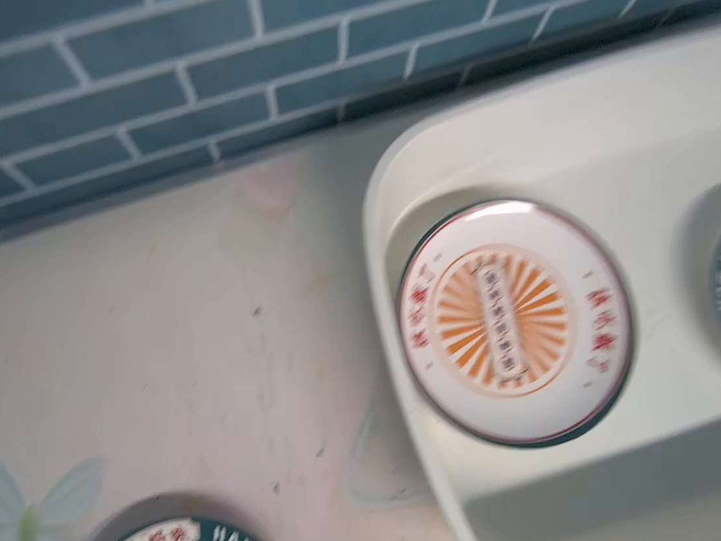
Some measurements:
<question>In the actual world, the spot at pixel column 607, row 194 is how far from the spot at pixel column 295, row 270? A rough figure will do.</question>
<answer>285mm</answer>
<question>From where this photo was taken, how far away is the spot at pixel column 379, row 93? A rough figure will do.</question>
<answer>434mm</answer>
<question>How far off is the spot at pixel column 132, row 360 from whoever took this picture? A rough figure will do.</question>
<answer>352mm</answer>
<question>Guess how far the spot at pixel column 295, row 270 is from the lens. A rough figure will do.</question>
<answer>385mm</answer>
<question>From this vantage point, how far off is the spot at pixel column 607, row 194? A rough figure will do.</question>
<answer>415mm</answer>
<question>camera to the spot at pixel column 63, row 120 distance pls
A rough figure will do.</question>
<answer>332mm</answer>
<question>Which of the spot at pixel column 172, row 521 and the spot at pixel column 680, row 228 is the camera farther from?</question>
<answer>the spot at pixel column 680, row 228</answer>
